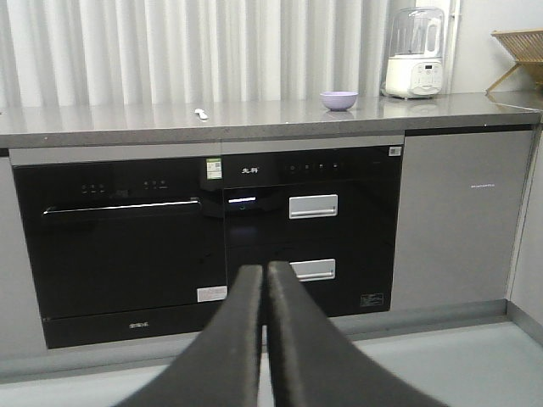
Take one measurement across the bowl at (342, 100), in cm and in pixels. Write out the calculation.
True span ≈ 11.2 cm
Edge pixels: (323, 101), (356, 100)
Span in pixels = √((356 − 323)² + (101 − 100)²) = 33 px
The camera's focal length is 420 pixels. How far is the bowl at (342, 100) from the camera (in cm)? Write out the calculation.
Distance = focal length × true span / span in pixels = 420 × 11.2 / 33 = 142.5 cm
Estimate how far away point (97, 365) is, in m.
1.430
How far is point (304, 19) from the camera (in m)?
1.764
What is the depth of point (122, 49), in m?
1.712
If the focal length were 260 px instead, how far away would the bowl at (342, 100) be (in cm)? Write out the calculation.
Distance = focal length × true span / span in pixels = 260 × 11.2 / 33 = 88.2 cm
